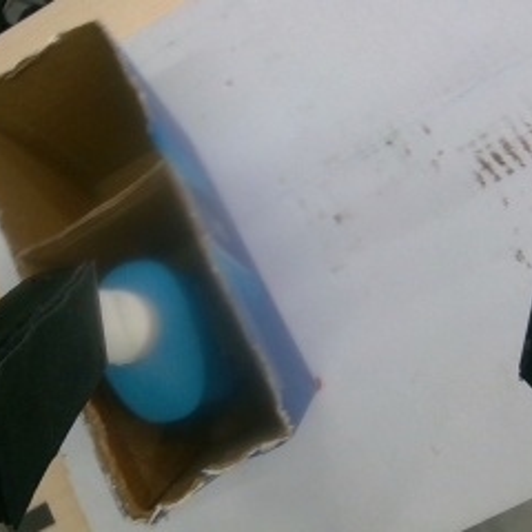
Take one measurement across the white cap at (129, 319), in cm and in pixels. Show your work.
Actual size ≈ 3.0 cm
Edges: (127, 291), (134, 359)
Apparent size = sqrt((134 - 127)^2 + (359 - 291)^2) = 68 px
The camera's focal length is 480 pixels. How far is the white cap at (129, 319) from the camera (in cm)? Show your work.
Distance from the camera = focal length * actual size / apparent size = 480 * 3.0 / 68 = 21.2 cm
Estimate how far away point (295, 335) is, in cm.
39.2
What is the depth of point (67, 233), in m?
0.260
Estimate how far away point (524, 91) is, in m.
0.386
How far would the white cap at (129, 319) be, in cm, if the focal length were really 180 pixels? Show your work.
Distance from the camera = focal length * actual size / apparent size = 180 * 3.0 / 68 = 7.9 cm
